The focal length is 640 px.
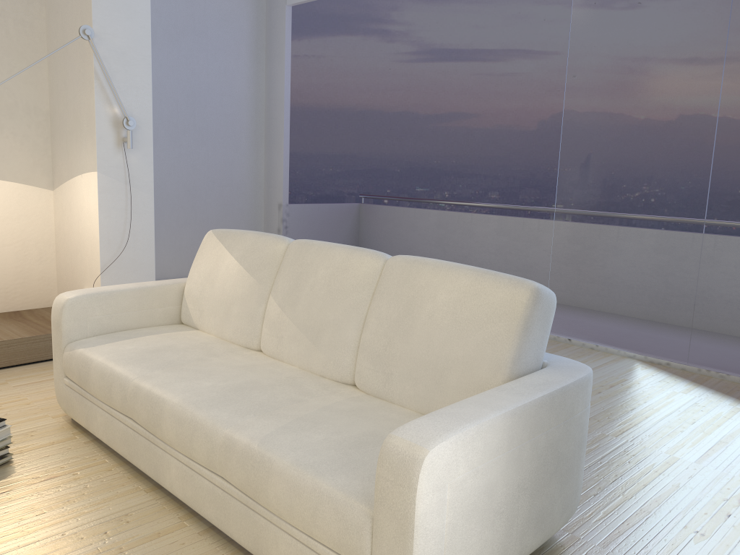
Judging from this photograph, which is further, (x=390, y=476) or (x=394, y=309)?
(x=394, y=309)

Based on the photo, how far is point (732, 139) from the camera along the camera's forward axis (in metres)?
3.72

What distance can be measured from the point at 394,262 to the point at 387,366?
0.38 metres

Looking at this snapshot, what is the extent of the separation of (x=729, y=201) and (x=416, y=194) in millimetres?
6359

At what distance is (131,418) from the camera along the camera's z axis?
7.86ft

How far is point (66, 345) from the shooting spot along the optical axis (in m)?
2.81

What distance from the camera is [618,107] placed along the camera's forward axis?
416cm

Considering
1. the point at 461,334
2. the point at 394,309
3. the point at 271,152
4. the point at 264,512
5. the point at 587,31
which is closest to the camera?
the point at 264,512

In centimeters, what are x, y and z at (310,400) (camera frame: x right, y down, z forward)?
(-20, 42, 216)

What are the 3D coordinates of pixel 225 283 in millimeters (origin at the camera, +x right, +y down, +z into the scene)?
(-653, 28, 2902)

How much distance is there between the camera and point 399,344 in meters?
2.16

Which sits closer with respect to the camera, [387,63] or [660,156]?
[660,156]

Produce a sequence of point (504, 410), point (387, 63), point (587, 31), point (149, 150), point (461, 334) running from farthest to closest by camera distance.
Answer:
1. point (387, 63)
2. point (587, 31)
3. point (149, 150)
4. point (461, 334)
5. point (504, 410)

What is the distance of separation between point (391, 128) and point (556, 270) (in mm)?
5738

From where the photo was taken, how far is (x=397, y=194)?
9.93 m

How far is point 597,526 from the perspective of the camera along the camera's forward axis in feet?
7.08

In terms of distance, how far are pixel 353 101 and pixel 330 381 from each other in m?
8.00

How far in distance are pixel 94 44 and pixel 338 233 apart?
13.1ft

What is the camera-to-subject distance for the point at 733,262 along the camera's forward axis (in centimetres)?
377

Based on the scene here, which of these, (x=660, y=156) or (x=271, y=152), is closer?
(x=660, y=156)

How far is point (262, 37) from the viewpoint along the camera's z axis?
6601 mm

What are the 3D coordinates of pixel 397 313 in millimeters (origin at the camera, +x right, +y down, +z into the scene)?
(95, 123, 2200)

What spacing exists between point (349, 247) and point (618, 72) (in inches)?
105
